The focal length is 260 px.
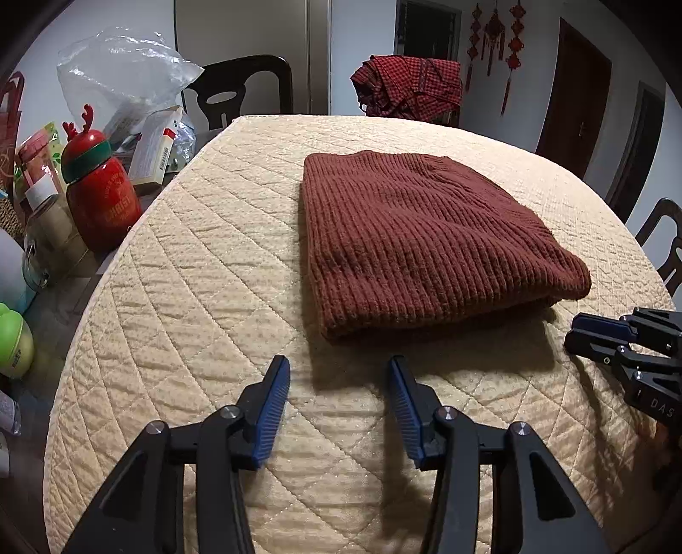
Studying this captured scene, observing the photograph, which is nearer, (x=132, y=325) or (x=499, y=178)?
(x=132, y=325)

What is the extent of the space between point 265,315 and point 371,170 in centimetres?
15.8

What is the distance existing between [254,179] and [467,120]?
3.309 meters

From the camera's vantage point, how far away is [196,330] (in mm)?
138

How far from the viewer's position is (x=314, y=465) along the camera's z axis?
0.314ft

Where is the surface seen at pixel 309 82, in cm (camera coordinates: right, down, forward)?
(-10.3, -80.7, 76.2)

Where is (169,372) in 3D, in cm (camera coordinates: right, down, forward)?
(-9.2, 4.4, 11.9)

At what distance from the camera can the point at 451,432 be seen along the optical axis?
6.7 centimetres

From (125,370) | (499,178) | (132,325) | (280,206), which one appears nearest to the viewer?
(125,370)

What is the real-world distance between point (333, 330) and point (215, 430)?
0.213 ft

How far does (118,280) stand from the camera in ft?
0.533

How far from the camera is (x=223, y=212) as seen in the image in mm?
217

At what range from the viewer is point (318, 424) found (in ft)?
0.355

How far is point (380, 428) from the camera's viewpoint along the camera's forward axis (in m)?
0.107

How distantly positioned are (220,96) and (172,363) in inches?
29.40

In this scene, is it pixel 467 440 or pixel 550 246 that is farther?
pixel 550 246

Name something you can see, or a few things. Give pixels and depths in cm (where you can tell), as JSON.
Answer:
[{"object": "red checked garment", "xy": [408, 85], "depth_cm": 78.1}, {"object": "clear plastic bag", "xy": [123, 72]}, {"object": "red reindeer-capped bottle", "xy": [100, 191]}, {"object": "cream quilted table cover", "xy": [204, 272], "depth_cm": 16.8}, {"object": "rust-brown knit sweater", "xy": [422, 238], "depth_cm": 12.7}]

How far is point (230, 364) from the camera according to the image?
126 millimetres
